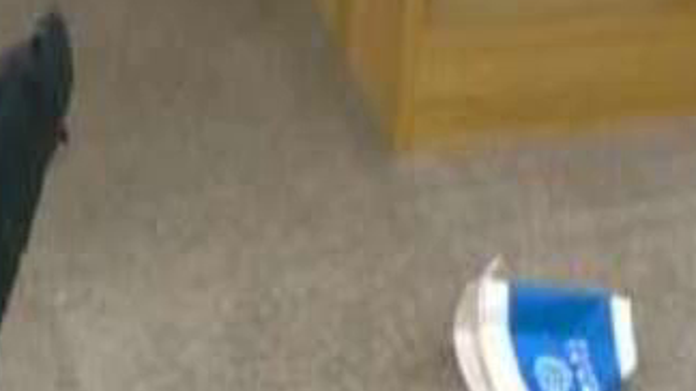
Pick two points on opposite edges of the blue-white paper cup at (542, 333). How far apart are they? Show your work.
Real span ~ 12.6 cm
Edge pixels: (461, 368), (625, 299)
Apparent span = sqrt((625 - 461)**2 + (368 - 299)**2) = 178 px
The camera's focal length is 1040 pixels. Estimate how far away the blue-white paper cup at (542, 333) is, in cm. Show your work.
Distance from the camera = focal length * real span / apparent span = 1040 * 12.6 / 178 = 73.6 cm
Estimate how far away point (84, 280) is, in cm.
79.0
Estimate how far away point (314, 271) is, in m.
0.825
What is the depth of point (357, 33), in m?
1.039
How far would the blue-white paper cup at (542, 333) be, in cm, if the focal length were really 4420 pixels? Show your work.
Distance from the camera = focal length * real span / apparent span = 4420 * 12.6 / 178 = 312.9 cm
